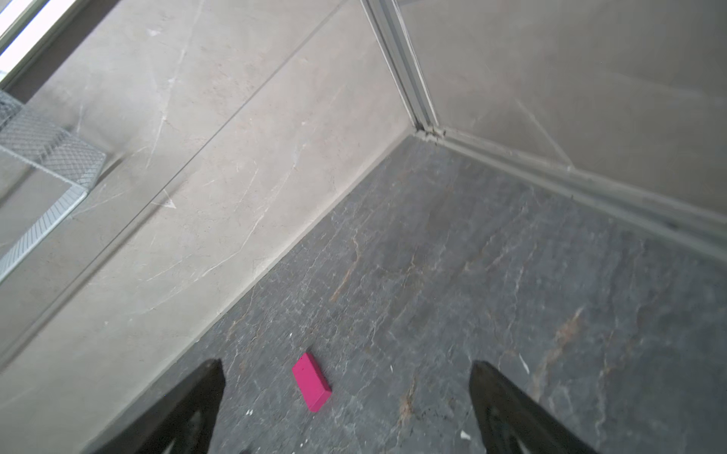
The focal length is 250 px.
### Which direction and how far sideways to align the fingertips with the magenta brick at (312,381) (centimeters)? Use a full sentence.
Lining my fingers up with the magenta brick at (312,381) takes a sideways move of 4.9 centimeters to the left.

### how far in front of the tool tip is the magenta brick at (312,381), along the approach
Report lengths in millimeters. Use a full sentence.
In the pointing direction, the distance still to close between the jaws and the magenta brick at (312,381) is 140 millimeters.

